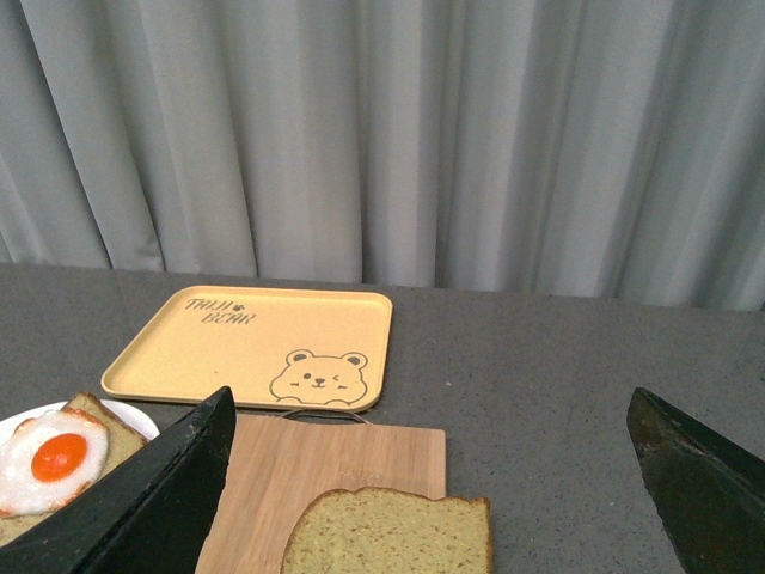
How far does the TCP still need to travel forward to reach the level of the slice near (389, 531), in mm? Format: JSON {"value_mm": 139}
